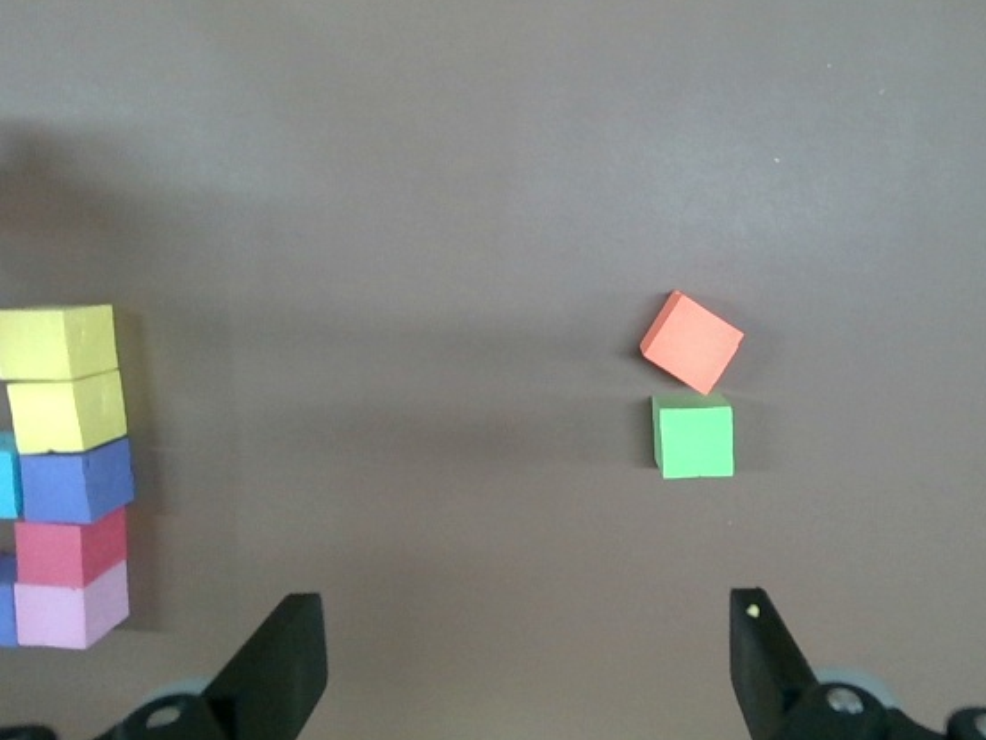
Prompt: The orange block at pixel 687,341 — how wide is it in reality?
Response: 2.7 inches.

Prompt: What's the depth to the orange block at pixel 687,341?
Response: 21.7 inches.

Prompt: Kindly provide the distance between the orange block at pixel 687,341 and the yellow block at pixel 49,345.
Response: 20.8 inches.

